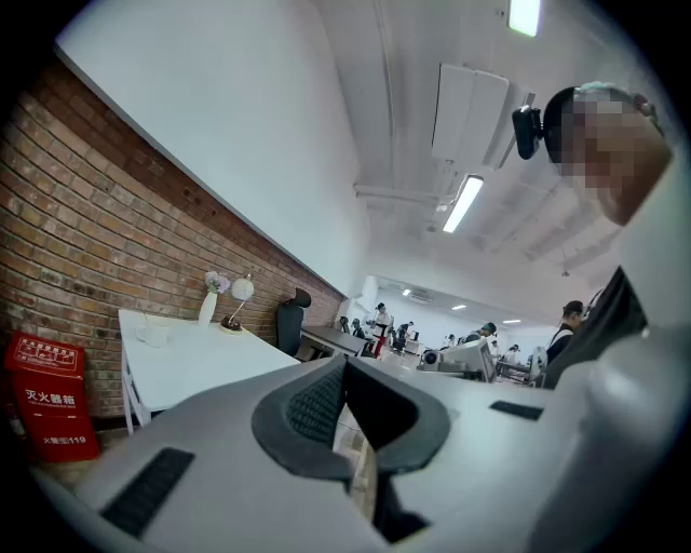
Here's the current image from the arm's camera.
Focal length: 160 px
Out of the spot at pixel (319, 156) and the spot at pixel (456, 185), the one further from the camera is the spot at pixel (456, 185).
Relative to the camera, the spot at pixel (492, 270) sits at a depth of 10.0 ft.
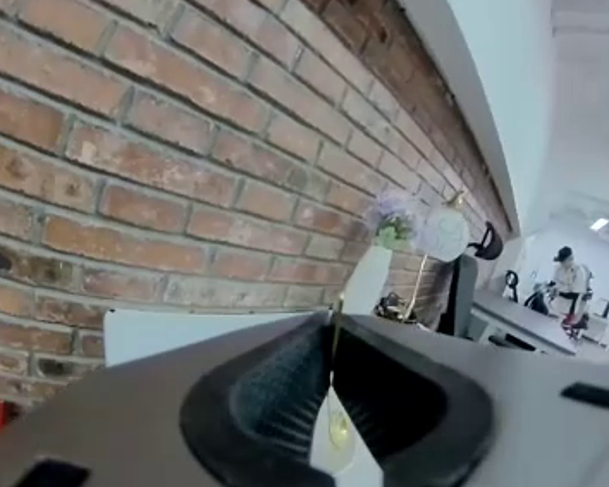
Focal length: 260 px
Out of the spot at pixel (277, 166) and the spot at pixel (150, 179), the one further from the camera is the spot at pixel (277, 166).
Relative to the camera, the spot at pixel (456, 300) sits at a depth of 3.3 ft.
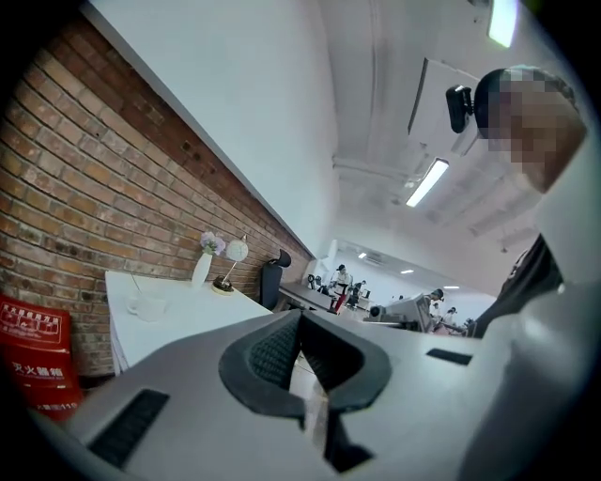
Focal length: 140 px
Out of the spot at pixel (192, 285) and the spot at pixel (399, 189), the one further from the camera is the spot at pixel (399, 189).
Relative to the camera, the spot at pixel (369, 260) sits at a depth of 17.1 ft.
